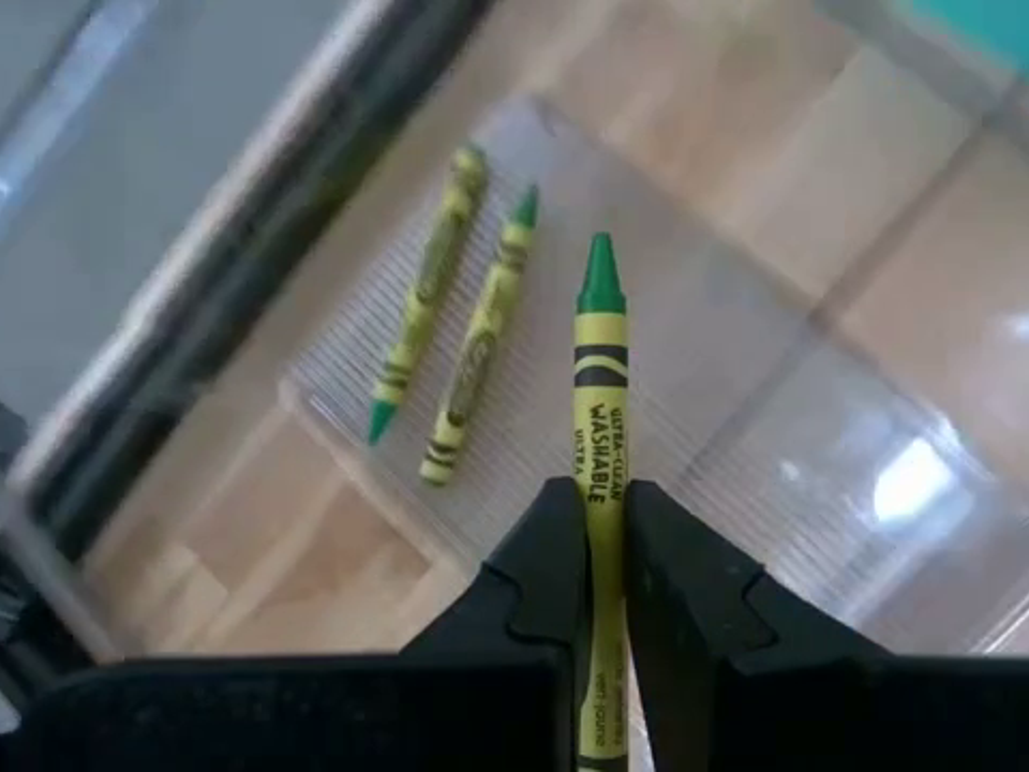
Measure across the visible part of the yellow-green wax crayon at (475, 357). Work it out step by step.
Actual size ≈ 9.3 cm
Edge pixels: (430, 480), (537, 191)
Size in pixels = √((537 - 430)² + (480 - 191)²) = 308 px
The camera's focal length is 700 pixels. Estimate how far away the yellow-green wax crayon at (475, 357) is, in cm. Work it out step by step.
Depth = focal length · actual size / size in pixels = 700 · 9.3 / 308 = 21.1 cm
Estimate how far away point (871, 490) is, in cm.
18.9
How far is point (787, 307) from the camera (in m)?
0.195
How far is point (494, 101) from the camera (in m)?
0.214
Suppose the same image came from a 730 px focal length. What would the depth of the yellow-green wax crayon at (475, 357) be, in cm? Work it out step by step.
Depth = focal length · actual size / size in pixels = 730 · 9.3 / 308 = 22.0 cm
